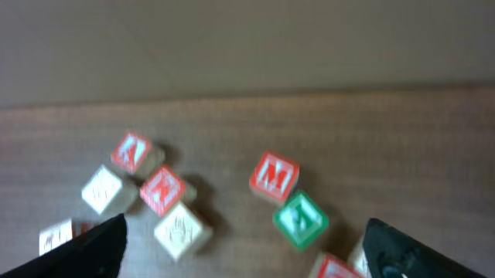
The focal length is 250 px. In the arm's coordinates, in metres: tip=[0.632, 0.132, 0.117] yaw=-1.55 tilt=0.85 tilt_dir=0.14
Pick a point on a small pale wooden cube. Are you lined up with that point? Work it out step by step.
Small pale wooden cube: at (182, 232)
Spot straight below the gripper: (265, 239)
Error right in the picture ≈ -0.061 m
Error up in the picture ≈ 0.004 m
Picture right, in the arm's axes = (cos(yaw), sin(yaw)) = (cos(-1.55), sin(-1.55)) = (0.021, -1.000)
Picture up, in the arm's axes = (-sin(yaw), cos(yaw)) = (1.000, 0.021)
Move = error right · picture right + error up · picture up = -0.061 · (0.021, -1.000) + 0.004 · (1.000, 0.021) = (0.003, 0.061) m
Target = tip + move = (0.632, 0.132) + (0.003, 0.061) = (0.635, 0.193) m
Distance to move = √(0.003² + 0.061²) = 0.061 m
Lined up (within 0.02 m)? 0.061 ≥ 0.02, so no
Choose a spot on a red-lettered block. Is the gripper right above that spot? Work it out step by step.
Red-lettered block: at (275, 174)
Spot straight below the gripper: (265, 239)
Error right in the picture ≈ 0.011 m
Error up in the picture ≈ 0.046 m
Picture right, in the arm's axes = (cos(yaw), sin(yaw)) = (cos(-1.55), sin(-1.55)) = (0.021, -1.000)
Picture up, in the arm's axes = (-sin(yaw), cos(yaw)) = (1.000, 0.021)
Move = error right · picture right + error up · picture up = 0.011 · (0.021, -1.000) + 0.046 · (1.000, 0.021) = (0.046, -0.010) m
Target = tip + move = (0.632, 0.132) + (0.046, -0.010) = (0.678, 0.122) m
Distance to move = √(0.046² + (-0.010)²) = 0.047 m
Lined up (within 0.02 m)? 0.047 ≥ 0.02, so no
